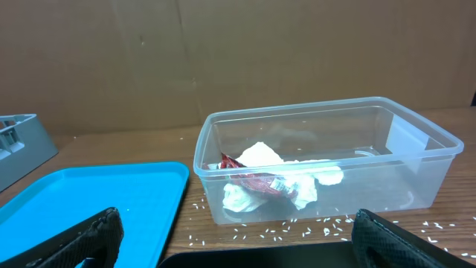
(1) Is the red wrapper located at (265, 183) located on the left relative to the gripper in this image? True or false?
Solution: False
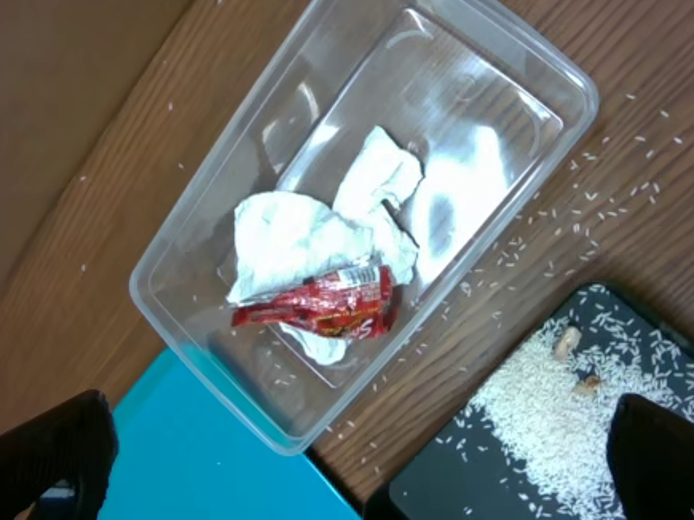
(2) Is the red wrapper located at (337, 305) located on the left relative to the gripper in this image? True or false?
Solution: True
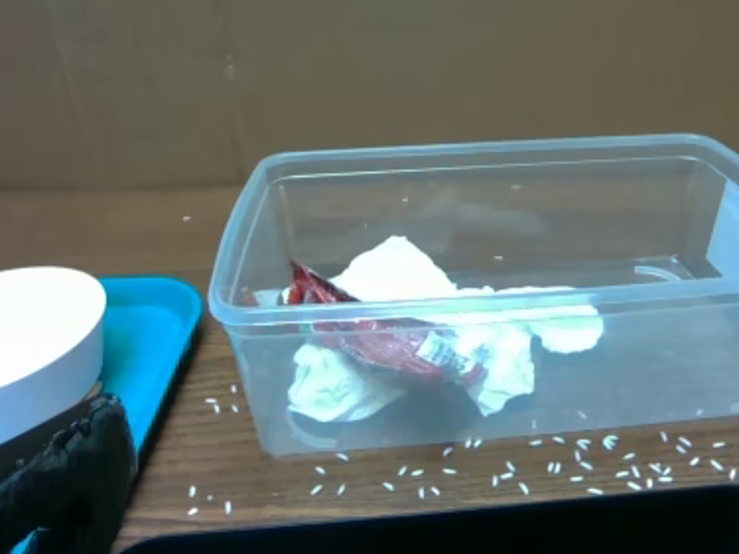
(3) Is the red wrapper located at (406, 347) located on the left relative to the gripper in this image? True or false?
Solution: True
